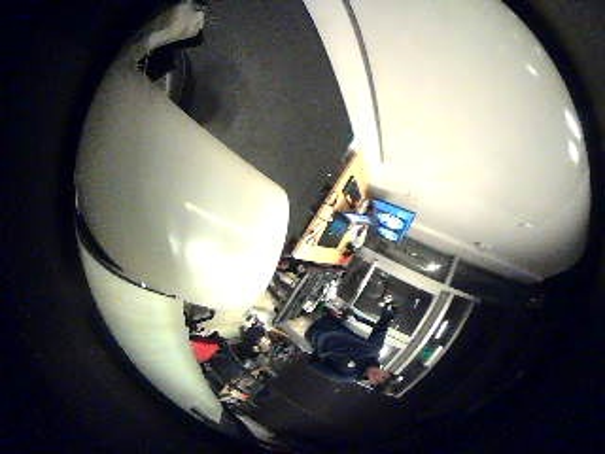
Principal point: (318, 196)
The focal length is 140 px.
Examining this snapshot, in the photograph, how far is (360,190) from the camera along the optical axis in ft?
3.561

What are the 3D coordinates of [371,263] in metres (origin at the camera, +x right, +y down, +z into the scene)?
(0.570, 0.905, 1.812)

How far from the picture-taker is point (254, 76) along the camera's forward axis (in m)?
0.273

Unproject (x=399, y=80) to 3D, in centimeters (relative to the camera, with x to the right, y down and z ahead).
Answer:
(25.8, -42.9, 39.7)

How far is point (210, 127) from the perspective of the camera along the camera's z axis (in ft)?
0.809

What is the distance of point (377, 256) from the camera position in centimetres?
179.1

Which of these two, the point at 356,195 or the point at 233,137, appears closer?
the point at 233,137

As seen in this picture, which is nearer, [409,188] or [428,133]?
[428,133]

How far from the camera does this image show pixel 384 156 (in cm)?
80.0

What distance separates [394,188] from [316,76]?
87.9cm

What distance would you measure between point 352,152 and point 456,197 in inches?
28.85

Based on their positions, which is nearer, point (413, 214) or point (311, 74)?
point (311, 74)

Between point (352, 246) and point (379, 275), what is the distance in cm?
97.9

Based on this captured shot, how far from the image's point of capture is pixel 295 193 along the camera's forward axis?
0.520 m

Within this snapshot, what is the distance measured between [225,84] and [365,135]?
26.80 inches

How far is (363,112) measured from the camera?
2.035 feet

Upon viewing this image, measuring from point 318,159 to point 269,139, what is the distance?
0.738ft

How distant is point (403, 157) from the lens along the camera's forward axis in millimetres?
725

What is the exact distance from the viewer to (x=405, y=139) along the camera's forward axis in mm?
618

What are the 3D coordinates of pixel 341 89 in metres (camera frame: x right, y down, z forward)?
(0.053, -0.492, 0.561)

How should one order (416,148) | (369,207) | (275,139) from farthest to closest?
(369,207) → (416,148) → (275,139)

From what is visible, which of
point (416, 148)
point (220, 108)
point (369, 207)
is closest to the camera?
point (220, 108)

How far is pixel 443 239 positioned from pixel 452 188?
34.26 inches
